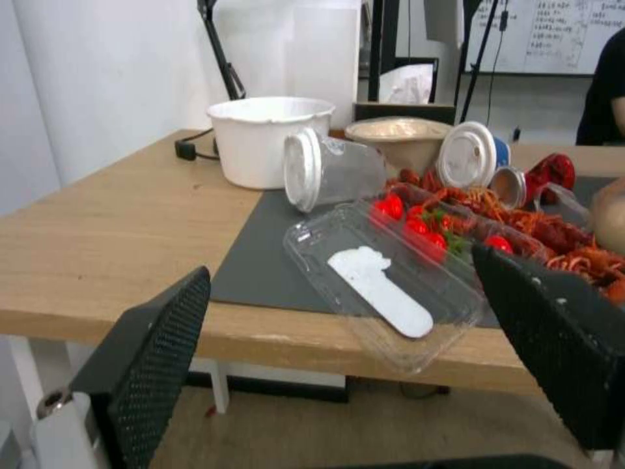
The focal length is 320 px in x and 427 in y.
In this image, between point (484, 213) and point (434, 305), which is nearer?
point (434, 305)

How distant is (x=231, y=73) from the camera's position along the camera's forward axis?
69.4cm

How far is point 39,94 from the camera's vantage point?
877 mm

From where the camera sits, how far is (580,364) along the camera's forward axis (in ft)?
0.23

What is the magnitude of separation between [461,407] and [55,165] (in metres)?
1.46

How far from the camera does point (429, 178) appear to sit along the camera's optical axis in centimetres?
47.4

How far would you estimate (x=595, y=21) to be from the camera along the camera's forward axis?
2222mm

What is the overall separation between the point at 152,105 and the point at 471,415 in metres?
1.27

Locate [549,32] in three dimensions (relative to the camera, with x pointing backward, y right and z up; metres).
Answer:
(-2.256, 1.682, 1.131)

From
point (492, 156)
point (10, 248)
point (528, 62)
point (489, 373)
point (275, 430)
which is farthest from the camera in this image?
point (528, 62)

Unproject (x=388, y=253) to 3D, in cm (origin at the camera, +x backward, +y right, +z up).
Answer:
(-33.6, 7.8, -1.0)

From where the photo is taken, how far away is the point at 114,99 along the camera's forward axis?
864 millimetres

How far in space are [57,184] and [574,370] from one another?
1189 millimetres

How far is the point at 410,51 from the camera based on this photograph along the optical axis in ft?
8.23

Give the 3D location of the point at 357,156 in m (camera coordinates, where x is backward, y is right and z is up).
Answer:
(-0.441, 0.059, 0.089)

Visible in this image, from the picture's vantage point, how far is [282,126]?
1.507ft

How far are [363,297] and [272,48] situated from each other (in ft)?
2.13

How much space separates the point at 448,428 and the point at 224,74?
1064 mm

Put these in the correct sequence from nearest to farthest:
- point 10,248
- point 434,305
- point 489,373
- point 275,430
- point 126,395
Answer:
point 126,395, point 489,373, point 434,305, point 10,248, point 275,430

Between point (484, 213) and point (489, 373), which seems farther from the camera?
point (484, 213)

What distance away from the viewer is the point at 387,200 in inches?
15.80

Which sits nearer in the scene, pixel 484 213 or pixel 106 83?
pixel 484 213

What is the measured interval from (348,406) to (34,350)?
3.052 feet
